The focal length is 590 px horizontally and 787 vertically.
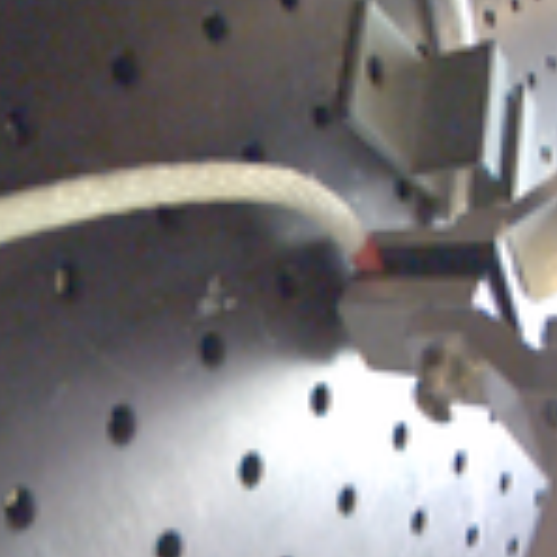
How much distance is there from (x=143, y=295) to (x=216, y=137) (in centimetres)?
3.1

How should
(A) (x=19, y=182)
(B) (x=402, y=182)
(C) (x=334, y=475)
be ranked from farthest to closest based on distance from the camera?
1. (B) (x=402, y=182)
2. (C) (x=334, y=475)
3. (A) (x=19, y=182)

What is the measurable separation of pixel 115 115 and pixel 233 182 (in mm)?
25

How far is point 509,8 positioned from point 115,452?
0.617 feet

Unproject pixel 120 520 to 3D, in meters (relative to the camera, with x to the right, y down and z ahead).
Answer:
(-0.031, 0.036, 0.110)

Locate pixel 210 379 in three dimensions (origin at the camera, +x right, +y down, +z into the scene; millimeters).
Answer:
(-14, 16, 123)

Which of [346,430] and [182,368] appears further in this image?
[346,430]

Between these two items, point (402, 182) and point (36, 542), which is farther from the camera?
point (402, 182)

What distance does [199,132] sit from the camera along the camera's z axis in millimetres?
122

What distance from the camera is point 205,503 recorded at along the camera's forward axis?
0.122 metres

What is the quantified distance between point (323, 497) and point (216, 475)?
0.033 meters

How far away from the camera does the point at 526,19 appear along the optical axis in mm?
218

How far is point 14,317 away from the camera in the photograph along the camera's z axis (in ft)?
0.321

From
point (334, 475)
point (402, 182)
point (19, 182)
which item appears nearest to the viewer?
point (19, 182)

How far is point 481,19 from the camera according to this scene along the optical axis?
0.195 meters

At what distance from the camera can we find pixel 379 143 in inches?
6.00

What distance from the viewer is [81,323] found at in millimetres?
106

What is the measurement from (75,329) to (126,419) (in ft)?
0.064

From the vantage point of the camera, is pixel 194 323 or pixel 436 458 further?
pixel 436 458

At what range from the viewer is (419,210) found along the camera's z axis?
170 millimetres

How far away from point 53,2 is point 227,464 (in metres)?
0.080

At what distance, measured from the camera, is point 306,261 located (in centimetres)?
14.0

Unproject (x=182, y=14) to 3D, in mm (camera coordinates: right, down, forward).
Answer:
(-20, -42, 120)
